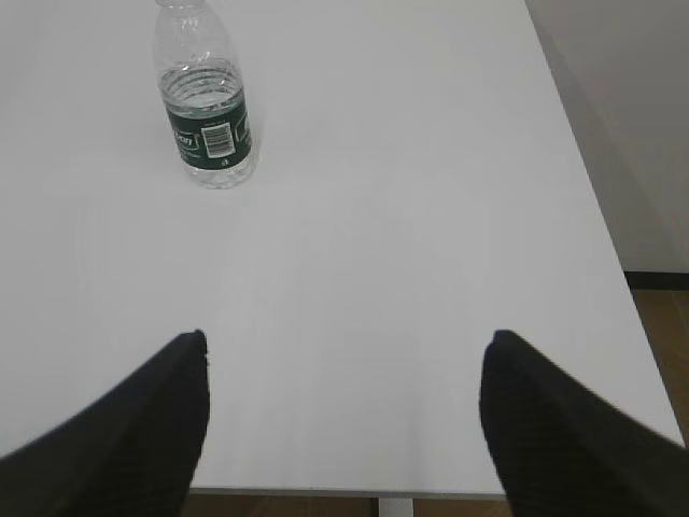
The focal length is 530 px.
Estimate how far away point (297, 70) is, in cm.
55.2
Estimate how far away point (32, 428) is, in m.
0.329
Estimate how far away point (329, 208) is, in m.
0.441
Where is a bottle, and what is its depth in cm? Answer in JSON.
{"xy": [206, 99], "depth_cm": 37.7}
